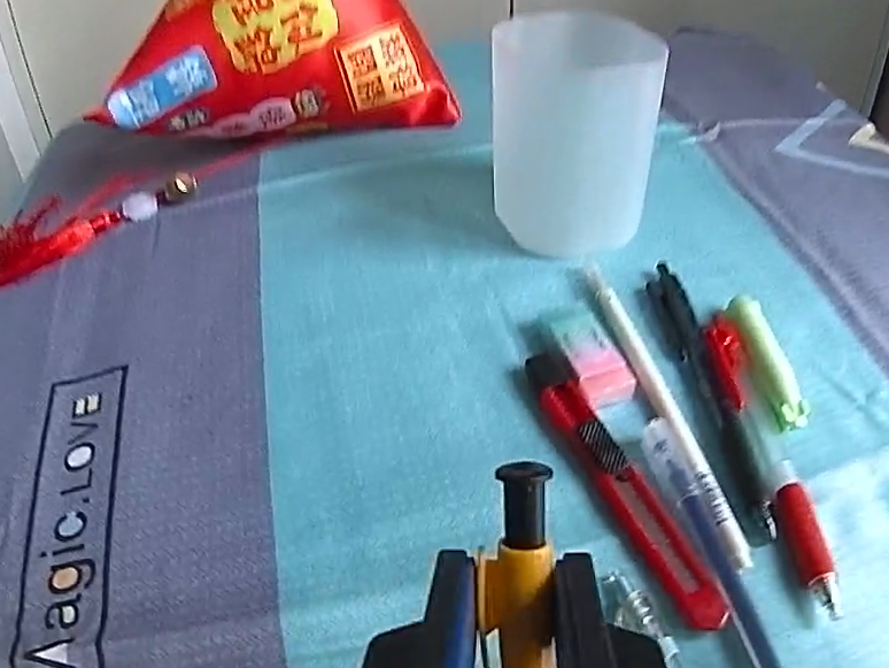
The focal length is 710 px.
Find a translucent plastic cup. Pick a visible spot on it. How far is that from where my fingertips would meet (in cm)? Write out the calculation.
Where the fingertips would meet: at (521, 580), depth ≈ 13.1 cm
Translucent plastic cup: at (579, 84), depth ≈ 25.5 cm
Ahead = object depth - fingertip depth = 25.5 - 13.1 = 12.4 cm
Right of the fingertips ≈ 2.2 cm
Down from the fingertips ≈ -15.6 cm
Straight-line distance = √(ahead² + right² + down²) = √(12.4² + 2.2² + (-15.6)²) = 20.0 cm
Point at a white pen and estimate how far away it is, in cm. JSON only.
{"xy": [611, 307], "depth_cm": 29.1}
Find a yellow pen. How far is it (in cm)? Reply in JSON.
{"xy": [509, 582], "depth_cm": 11.7}
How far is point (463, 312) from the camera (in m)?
0.295
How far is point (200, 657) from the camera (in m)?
0.190
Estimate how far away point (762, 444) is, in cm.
24.7
